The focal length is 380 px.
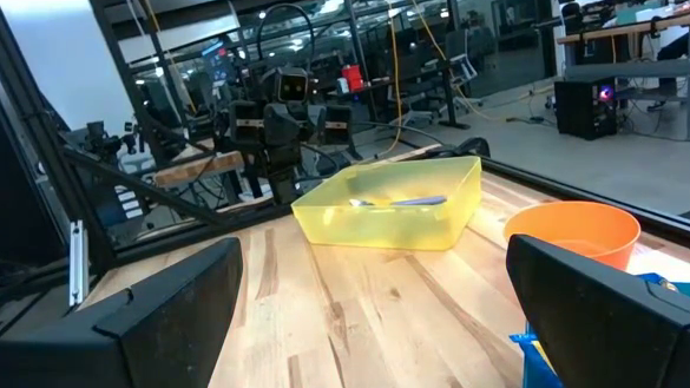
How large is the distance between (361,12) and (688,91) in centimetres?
308.1

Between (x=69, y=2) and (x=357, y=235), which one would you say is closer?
(x=357, y=235)

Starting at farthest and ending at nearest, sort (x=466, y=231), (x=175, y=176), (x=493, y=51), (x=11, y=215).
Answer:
(x=493, y=51)
(x=11, y=215)
(x=175, y=176)
(x=466, y=231)

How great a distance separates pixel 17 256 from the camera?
3.581m

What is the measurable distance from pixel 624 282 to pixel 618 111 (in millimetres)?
3973

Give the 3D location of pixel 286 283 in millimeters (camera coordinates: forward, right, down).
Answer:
(509, -77, 118)

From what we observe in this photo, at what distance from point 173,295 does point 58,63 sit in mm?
4164

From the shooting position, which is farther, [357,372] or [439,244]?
[439,244]

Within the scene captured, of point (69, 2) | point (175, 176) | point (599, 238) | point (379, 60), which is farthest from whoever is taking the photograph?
point (379, 60)

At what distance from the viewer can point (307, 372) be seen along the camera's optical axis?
347 mm

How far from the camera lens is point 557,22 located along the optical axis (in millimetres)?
3761

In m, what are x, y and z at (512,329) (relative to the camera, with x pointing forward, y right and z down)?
(0.331, 0.145, 0.117)

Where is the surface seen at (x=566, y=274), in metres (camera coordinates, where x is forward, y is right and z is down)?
(0.083, 0.048, 0.017)

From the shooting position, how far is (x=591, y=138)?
3210 mm

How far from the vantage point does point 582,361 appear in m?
0.080

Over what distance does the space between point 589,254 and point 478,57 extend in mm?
5079

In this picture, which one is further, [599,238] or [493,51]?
[493,51]

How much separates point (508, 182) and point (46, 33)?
3992 mm

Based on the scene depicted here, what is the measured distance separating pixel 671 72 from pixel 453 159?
10.641 feet

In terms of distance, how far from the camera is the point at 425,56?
464.4 cm

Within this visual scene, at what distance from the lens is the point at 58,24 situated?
320.4 cm

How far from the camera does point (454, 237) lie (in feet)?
1.590

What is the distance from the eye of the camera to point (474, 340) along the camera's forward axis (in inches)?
13.10
